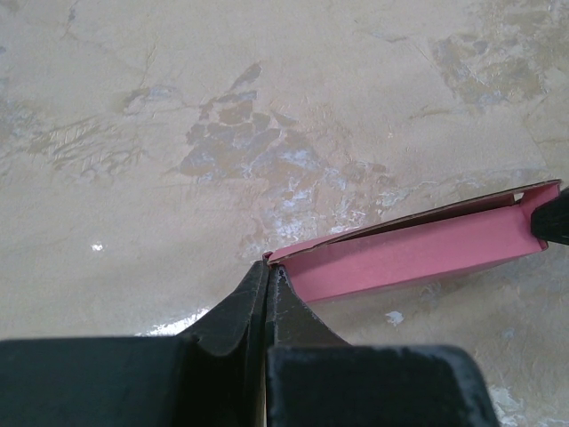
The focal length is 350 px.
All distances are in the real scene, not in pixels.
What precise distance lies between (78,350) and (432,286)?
228mm

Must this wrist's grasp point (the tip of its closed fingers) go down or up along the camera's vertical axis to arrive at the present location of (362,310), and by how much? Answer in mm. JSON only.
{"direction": "down", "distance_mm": 36}

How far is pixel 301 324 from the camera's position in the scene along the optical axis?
8.5cm

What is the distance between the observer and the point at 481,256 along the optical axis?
0.510 ft

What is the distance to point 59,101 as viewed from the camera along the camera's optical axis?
11.44 inches

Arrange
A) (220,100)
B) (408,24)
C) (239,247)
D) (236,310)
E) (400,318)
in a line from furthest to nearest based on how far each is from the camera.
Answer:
(408,24)
(220,100)
(239,247)
(400,318)
(236,310)

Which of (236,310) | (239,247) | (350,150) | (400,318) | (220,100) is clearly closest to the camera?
(236,310)

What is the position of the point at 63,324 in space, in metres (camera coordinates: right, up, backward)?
(-0.151, -0.072, -0.228)

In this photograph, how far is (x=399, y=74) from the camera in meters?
0.29

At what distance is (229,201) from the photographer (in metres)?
0.25

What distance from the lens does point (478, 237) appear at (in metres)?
0.16

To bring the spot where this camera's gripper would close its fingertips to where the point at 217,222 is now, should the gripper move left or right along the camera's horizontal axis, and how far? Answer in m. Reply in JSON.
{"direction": "left", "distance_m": 0.044}

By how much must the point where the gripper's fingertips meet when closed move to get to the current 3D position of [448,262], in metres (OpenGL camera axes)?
(0.079, 0.004, -0.007)

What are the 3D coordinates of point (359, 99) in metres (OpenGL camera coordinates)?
(0.056, 0.095, -0.280)

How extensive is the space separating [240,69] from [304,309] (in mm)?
254

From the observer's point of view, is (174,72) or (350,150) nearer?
(350,150)

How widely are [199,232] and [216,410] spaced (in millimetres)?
202

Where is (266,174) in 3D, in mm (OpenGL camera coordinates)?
(-18, 31, -260)

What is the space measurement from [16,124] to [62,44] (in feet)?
0.29

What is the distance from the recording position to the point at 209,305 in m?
0.23

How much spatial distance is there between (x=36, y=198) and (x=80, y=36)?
161 millimetres

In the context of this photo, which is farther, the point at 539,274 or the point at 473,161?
the point at 473,161

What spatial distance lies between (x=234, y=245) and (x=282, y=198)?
48 mm

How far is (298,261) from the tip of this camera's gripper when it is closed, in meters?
0.01

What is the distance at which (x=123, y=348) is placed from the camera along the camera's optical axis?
33 mm

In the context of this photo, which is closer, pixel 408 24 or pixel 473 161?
pixel 473 161

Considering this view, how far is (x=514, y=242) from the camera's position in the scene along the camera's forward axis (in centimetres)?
15.5
